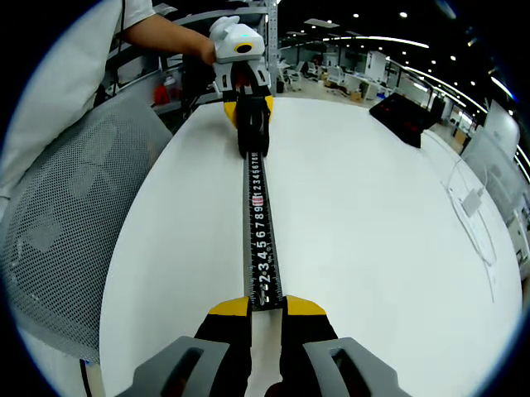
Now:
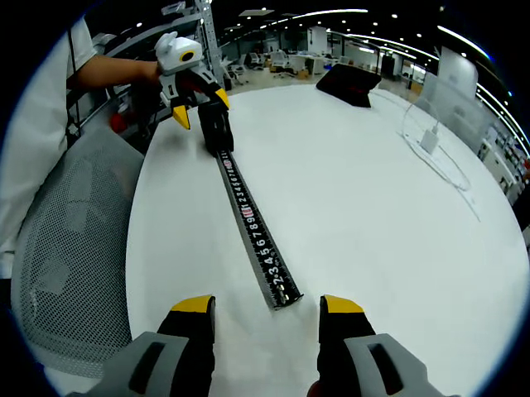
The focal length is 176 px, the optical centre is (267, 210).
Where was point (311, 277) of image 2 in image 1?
hidden
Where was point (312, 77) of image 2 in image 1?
[363, 101]
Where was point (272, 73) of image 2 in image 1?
[326, 87]
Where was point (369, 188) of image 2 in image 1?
[403, 242]
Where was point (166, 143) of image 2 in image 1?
[198, 128]
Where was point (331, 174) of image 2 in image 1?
[367, 215]
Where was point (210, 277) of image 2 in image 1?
[196, 296]
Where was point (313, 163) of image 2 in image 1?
[351, 196]
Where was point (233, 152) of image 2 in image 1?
[266, 158]
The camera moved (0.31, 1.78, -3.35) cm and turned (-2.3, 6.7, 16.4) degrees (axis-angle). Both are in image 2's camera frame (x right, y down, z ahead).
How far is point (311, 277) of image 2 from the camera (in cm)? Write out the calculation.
Match in image 1: hidden, so can't triangulate
Estimated depth: about 15.0 cm
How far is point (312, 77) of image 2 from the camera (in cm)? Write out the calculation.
Match in image 1: (363, 101)
Lens distortion: too large to triangulate
Estimated depth: about 323.4 cm
